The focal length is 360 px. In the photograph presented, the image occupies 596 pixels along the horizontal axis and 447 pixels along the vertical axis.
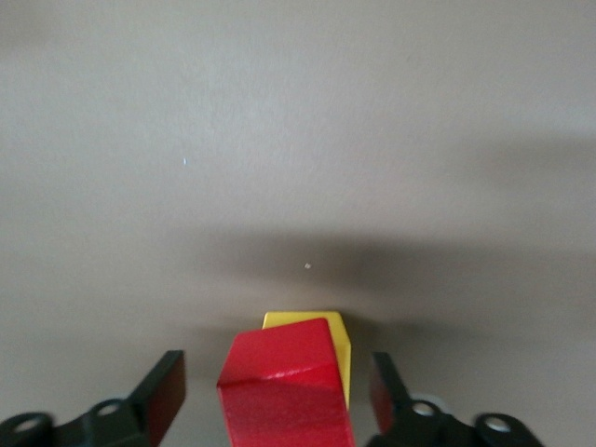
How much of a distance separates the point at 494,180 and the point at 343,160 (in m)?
0.099

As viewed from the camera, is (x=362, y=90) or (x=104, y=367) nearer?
(x=362, y=90)

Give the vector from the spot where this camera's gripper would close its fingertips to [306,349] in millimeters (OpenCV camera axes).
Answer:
(13, -5, 5)

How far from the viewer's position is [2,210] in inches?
9.03

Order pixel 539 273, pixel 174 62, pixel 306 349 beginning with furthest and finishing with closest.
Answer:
pixel 539 273, pixel 174 62, pixel 306 349

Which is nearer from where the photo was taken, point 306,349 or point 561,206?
point 306,349

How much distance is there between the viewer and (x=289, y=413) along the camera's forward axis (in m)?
0.155

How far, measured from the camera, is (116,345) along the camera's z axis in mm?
243

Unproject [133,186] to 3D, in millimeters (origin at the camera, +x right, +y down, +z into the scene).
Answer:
(-107, -26, 229)

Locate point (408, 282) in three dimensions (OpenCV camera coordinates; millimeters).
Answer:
(72, 37, 240)

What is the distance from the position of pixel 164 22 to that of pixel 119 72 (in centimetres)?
4.1

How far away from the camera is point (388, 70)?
222 millimetres

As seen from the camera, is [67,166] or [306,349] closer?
[306,349]

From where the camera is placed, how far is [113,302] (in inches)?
9.41

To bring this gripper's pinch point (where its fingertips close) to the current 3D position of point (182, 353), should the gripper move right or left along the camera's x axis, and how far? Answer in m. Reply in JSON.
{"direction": "left", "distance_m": 0.040}

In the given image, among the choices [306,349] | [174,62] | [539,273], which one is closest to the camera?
[306,349]

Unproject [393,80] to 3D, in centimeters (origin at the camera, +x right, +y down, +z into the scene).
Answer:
(5.7, -9.1, 22.3)

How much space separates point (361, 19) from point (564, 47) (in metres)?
0.127

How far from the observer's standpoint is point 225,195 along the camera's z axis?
0.231 m

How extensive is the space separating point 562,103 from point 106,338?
33.4 centimetres

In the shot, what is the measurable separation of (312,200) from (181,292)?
0.106 m

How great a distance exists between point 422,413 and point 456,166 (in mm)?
169

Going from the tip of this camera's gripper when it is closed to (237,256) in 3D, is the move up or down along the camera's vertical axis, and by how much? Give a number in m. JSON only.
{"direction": "up", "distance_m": 0.043}

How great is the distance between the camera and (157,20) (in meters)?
0.216

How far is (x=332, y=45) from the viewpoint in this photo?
22.0cm

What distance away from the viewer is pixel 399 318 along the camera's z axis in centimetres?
24.3

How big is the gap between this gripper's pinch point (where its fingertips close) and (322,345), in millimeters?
22
